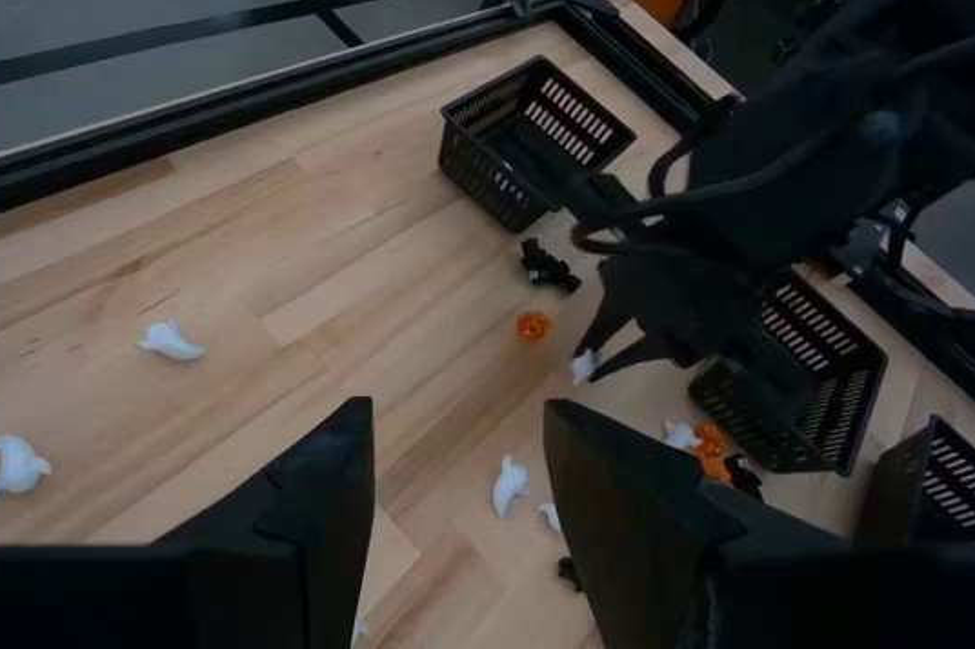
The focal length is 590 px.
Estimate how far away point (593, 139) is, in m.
0.514
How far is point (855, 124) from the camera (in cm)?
20.9
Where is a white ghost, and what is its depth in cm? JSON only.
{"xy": [22, 468], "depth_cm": 26.3}
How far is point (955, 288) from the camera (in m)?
0.667
